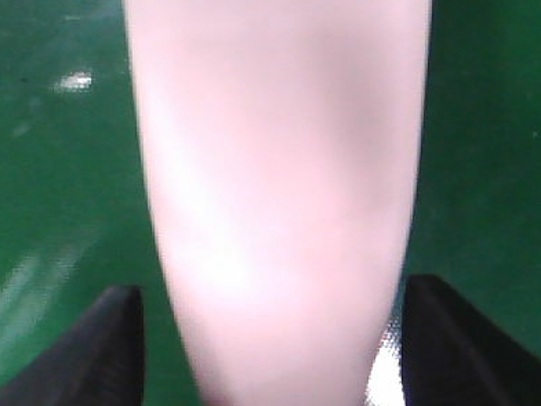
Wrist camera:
farther target (point [202, 80], point [124, 223])	Point [124, 223]
point [36, 210] range from camera	154 millimetres
camera-to-point [209, 359] distance	109 millimetres
